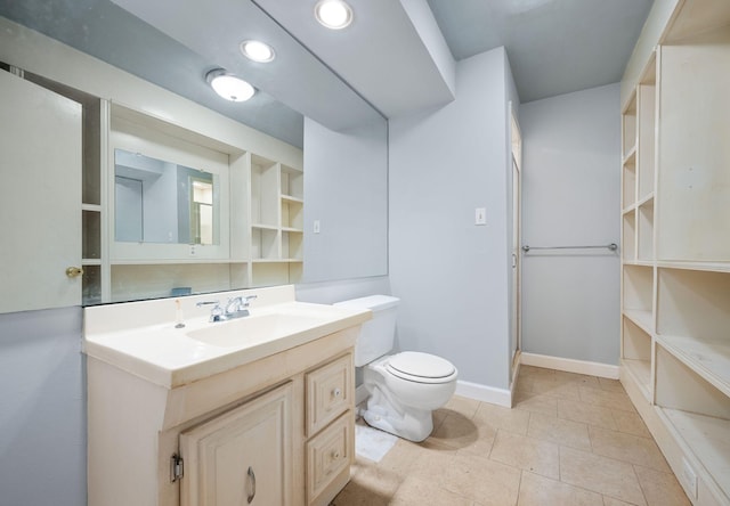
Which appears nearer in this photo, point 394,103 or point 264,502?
point 264,502

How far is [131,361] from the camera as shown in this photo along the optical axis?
2.43ft

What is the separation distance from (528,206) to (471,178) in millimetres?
1010

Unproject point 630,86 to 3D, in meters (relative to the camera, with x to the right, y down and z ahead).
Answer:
(1.87, -1.18, 2.20)

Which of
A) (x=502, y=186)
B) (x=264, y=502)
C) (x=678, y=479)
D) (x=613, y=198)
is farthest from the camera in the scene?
(x=613, y=198)

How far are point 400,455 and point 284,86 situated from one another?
6.52 feet

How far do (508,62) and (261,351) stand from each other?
2.46m

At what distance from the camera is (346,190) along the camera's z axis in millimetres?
2115

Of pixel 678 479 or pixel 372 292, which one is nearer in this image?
pixel 678 479

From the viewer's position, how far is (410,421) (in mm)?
1671

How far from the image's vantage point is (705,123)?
146 centimetres

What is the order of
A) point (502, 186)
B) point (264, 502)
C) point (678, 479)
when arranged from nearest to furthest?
point (264, 502) < point (678, 479) < point (502, 186)

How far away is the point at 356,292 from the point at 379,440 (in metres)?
0.86

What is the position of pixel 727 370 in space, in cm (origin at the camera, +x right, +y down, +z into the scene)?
(136, 44, 117)

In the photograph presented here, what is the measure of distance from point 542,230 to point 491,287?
3.56ft

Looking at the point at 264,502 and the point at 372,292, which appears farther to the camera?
the point at 372,292

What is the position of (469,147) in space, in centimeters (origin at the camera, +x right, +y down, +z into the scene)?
(72, -72, 214)

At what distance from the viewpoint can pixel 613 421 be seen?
1856 mm

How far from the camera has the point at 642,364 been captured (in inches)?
89.3

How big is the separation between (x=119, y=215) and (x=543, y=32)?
246 centimetres

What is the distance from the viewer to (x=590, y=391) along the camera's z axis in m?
2.26

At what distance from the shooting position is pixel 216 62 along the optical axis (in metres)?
1.35

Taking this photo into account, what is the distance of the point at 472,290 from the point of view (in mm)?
2145
